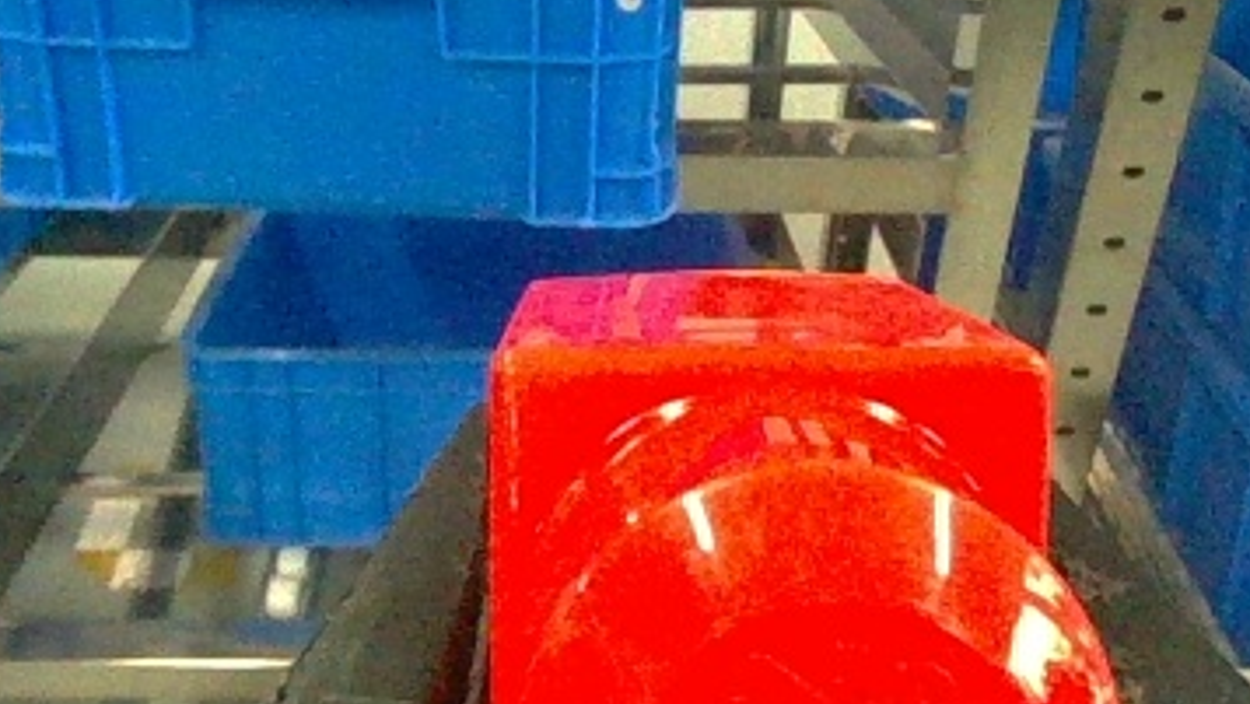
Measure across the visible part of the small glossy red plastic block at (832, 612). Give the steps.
Actual size ~ 2.8 cm
Edges: (495, 612), (1080, 612)
Size in the image = 1080 - 495 = 585 px
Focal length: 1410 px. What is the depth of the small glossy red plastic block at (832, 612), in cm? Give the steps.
Distance from the camera = focal length * actual size / size in the image = 1410 * 2.8 / 585 = 6.7 cm
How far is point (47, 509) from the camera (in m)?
1.15
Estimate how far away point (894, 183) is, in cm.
75.3
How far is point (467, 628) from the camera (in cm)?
7.1
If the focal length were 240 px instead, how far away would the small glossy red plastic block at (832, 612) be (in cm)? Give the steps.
Distance from the camera = focal length * actual size / size in the image = 240 * 2.8 / 585 = 1.1 cm
